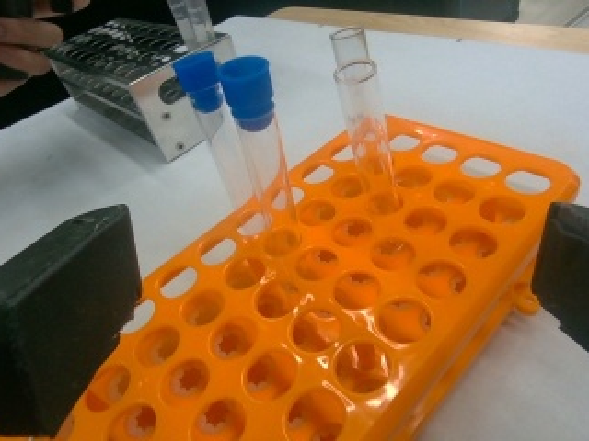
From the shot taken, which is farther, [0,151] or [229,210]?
[0,151]

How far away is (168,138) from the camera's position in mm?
349

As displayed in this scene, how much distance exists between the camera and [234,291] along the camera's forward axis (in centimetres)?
16.8

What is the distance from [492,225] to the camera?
159 millimetres

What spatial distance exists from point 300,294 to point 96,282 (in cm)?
9.5

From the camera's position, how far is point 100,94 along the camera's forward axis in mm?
393

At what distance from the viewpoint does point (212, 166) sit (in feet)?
1.111

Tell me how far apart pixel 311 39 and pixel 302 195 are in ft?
1.182

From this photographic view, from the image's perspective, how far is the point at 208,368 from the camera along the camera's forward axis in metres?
0.146

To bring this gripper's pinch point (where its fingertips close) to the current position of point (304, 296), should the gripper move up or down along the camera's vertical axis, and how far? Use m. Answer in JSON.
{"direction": "down", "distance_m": 0.024}

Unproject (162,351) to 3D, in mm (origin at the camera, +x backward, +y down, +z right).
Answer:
(-165, 54, -54)

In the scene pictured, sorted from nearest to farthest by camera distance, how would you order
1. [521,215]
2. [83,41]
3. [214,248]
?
[521,215] < [214,248] < [83,41]

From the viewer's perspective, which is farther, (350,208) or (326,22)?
(326,22)

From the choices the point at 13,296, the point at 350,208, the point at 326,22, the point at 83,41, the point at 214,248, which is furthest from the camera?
the point at 326,22

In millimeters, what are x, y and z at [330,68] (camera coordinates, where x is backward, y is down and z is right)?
(-424, -162, 38)

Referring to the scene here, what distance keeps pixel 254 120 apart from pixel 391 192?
0.237 ft

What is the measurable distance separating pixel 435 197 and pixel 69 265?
156 millimetres

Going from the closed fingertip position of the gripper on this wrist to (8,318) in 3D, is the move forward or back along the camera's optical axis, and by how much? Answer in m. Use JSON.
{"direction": "back", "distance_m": 0.055}

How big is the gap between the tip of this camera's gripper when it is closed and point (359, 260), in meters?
0.055

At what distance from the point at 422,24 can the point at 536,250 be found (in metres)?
0.445

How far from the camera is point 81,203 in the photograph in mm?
345

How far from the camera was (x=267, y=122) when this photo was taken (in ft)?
0.432

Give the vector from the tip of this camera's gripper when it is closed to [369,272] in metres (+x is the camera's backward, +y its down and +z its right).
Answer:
(-0.047, 0.014, 0.017)

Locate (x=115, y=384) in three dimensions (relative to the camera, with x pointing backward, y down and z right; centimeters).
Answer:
(-15.5, 6.3, -6.9)

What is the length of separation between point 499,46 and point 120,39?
0.379 metres

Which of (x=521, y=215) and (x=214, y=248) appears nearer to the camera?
(x=521, y=215)

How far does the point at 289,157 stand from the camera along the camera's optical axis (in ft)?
1.053
